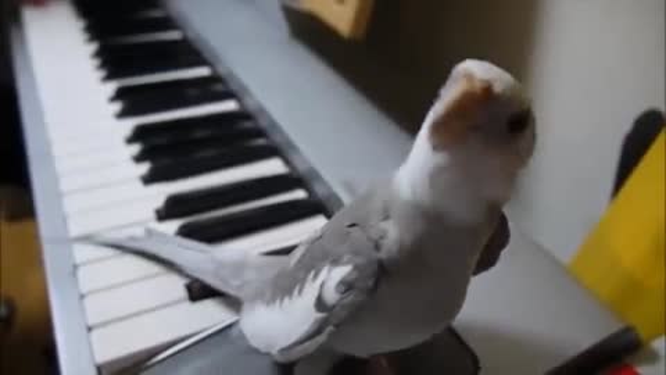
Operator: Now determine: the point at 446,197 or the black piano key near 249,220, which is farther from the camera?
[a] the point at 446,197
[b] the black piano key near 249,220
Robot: [b] the black piano key near 249,220
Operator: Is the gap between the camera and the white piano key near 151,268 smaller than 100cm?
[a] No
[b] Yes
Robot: [b] Yes
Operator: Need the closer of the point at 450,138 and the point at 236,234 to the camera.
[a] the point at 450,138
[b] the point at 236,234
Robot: [a] the point at 450,138
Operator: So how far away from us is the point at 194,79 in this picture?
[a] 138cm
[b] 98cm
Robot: [b] 98cm
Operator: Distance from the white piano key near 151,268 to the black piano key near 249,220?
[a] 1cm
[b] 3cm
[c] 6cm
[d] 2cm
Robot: [c] 6cm
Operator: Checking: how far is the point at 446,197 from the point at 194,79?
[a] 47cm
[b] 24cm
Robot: [a] 47cm
